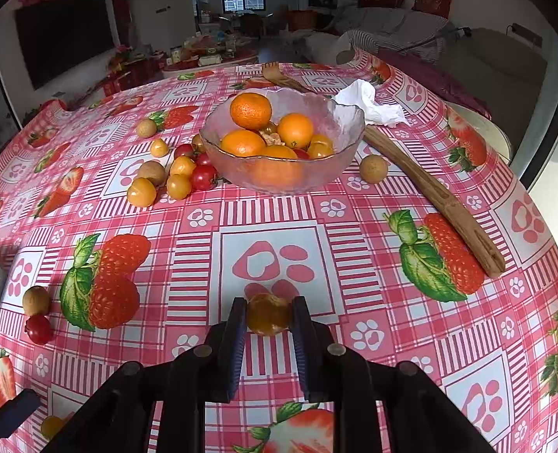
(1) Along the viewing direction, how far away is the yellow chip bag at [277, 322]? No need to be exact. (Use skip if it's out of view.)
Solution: skip
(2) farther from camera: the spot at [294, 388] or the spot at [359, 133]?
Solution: That would be the spot at [359, 133].
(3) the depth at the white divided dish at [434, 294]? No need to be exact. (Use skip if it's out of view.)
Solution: skip
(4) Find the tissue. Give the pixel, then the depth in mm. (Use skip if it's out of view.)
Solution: [367, 100], 231mm
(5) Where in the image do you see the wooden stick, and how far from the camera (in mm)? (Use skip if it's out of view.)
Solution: [441, 201], 172mm
